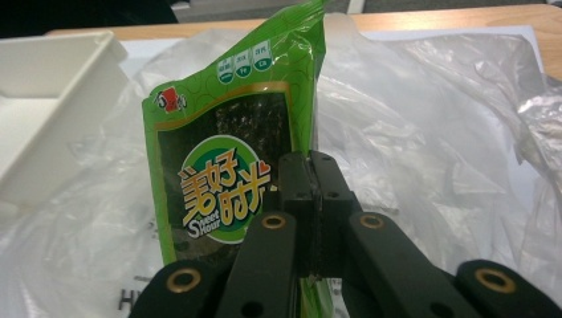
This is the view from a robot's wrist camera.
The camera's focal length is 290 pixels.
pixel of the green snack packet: 225,164
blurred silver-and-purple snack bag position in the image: Blurred silver-and-purple snack bag not found.
